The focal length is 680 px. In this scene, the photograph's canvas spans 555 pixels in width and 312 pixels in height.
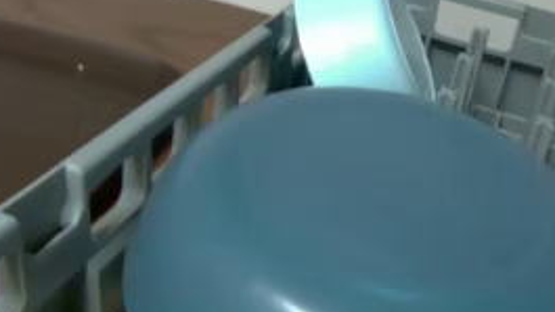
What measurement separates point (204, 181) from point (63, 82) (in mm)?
290

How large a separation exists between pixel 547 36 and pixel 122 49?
1.048 feet

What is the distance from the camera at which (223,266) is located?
0.741 feet

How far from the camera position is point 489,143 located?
289 mm

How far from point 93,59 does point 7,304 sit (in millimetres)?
319

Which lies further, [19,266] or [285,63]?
[285,63]

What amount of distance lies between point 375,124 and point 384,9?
102 mm

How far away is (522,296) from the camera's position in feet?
0.72

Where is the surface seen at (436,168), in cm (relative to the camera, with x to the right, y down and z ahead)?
(6.4, 0.5, 26.8)

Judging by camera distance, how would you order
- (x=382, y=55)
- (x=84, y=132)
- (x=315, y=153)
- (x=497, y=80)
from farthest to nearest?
1. (x=497, y=80)
2. (x=84, y=132)
3. (x=382, y=55)
4. (x=315, y=153)

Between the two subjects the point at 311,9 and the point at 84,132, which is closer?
the point at 311,9

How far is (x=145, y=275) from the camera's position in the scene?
24.4 centimetres

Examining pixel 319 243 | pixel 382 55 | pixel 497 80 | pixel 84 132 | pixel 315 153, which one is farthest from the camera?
pixel 497 80

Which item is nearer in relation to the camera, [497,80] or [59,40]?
[497,80]

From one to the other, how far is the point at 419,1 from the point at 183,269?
337 mm

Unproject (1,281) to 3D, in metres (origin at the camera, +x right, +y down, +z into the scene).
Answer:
(-0.087, 0.040, 0.240)

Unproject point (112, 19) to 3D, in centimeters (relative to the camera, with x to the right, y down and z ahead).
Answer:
(-13.8, -11.8, 61.3)

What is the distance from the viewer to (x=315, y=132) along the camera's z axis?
0.28m

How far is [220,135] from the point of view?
0.28 m

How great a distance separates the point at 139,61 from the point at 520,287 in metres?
0.38

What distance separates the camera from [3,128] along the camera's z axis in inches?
17.91

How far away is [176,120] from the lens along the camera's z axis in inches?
12.22

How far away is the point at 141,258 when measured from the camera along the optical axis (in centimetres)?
25.1
